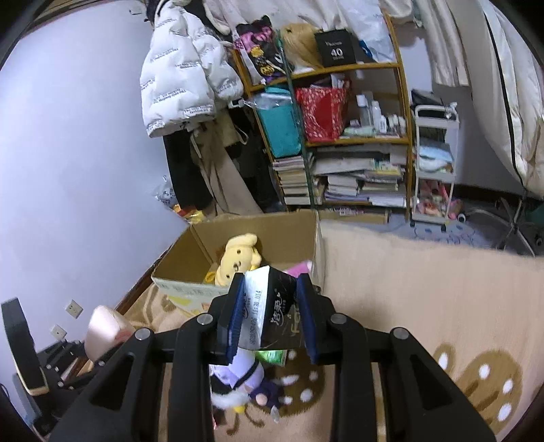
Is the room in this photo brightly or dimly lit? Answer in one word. Brightly
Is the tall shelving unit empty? No, it is holding bags, bottles, stacks of papers and other items.
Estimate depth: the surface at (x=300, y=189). 106.6 centimetres.
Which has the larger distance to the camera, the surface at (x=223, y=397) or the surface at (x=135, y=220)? The surface at (x=135, y=220).
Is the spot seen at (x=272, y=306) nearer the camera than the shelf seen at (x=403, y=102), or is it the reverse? The spot seen at (x=272, y=306).
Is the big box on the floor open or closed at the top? The box is open at the top.
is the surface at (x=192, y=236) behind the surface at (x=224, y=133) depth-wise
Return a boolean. False
